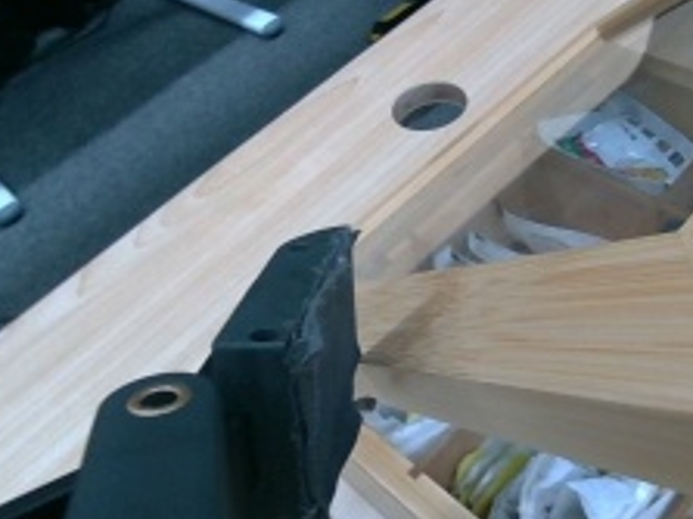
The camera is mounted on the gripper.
**Give me the range from the camera to the surface at [110, 225]. Answer in cm. No need to be exact.**
153

**How far is the surface at [296, 113] from where the picture was taken (cm)? No need to be exact.**
47

**Which is closer to the camera if you compare the surface at [110, 76] and the surface at [166, 362]?**
surface at [166, 362]

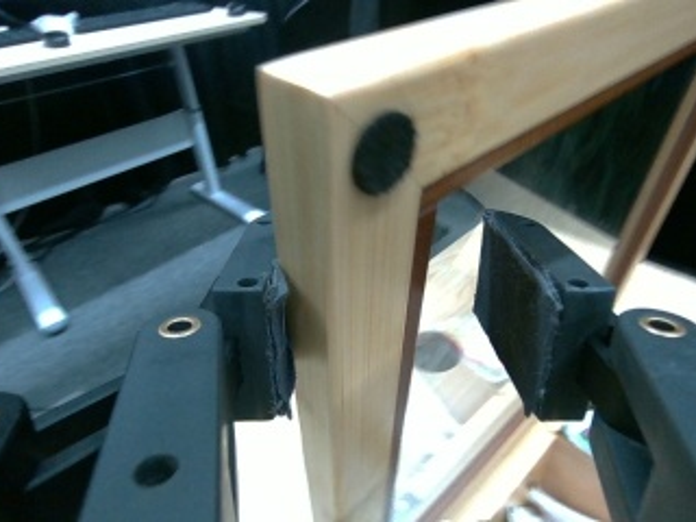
**Give me the range from the camera to the surface at [235, 44]. Answer in cm. No need to be exact.**
205

**How far is the surface at [251, 192] from where the picture was taken (cm)? No need to be exact.**
208

**Which is closer to the camera if you compare the surface at [172, 116] and the surface at [157, 25]?**
surface at [157, 25]

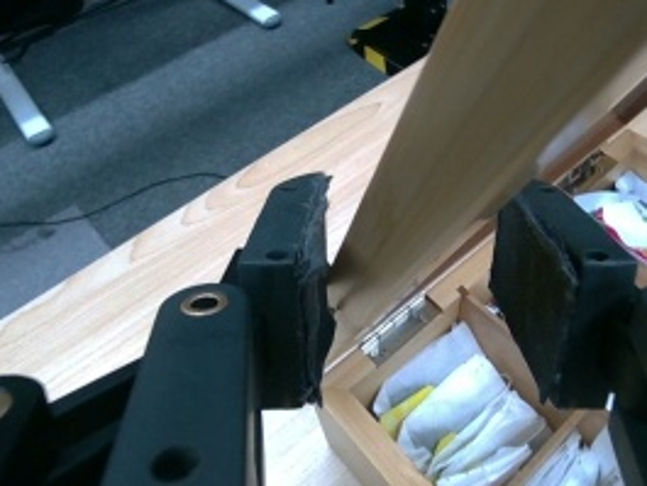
**Give me the range from the camera to the surface at [406, 477]. Answer in cm. No need to be exact.**
19

**How far is the surface at [281, 62] from where the picture was taken (cm)? No need to be exact.**
163

**Which is closer to the camera if you compare the surface at [399, 20] and the surface at [274, 455]?**
surface at [274, 455]

